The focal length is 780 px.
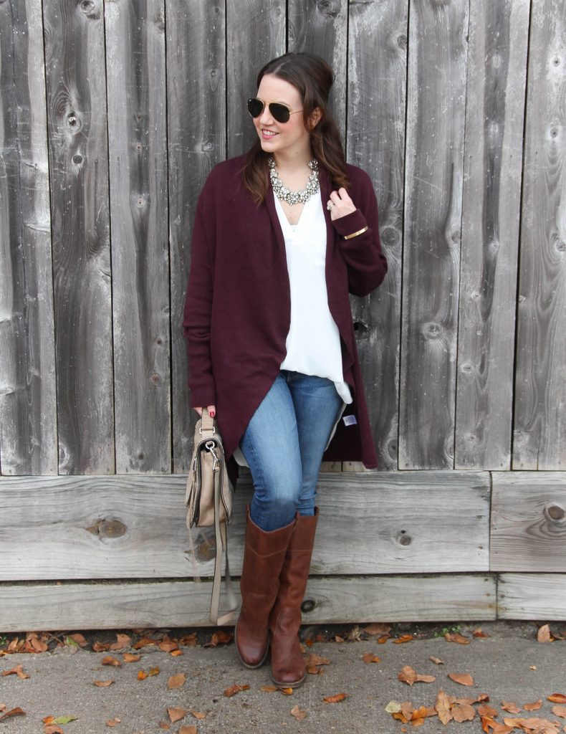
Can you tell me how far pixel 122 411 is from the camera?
3.13m

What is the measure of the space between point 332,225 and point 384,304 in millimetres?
583

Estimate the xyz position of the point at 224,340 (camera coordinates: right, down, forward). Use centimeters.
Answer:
(-20, -9, 266)

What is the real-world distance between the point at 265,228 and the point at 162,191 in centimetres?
60

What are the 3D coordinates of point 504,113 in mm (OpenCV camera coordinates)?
(860, -982, 3021)

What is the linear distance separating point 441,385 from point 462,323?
0.87 ft

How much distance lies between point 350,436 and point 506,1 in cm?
176

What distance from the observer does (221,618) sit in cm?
294

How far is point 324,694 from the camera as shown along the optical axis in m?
2.81

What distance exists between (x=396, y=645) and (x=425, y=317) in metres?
1.34

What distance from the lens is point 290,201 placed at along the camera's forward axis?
267 centimetres

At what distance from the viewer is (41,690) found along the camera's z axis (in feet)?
9.31

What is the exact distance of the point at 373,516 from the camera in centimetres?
323

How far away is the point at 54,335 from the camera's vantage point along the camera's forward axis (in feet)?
10.1

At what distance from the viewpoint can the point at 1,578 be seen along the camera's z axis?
124 inches

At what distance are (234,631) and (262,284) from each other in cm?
147

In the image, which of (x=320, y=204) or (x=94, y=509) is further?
(x=94, y=509)

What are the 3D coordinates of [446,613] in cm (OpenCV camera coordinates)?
(69, 104, 329)

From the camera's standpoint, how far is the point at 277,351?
2.63 m
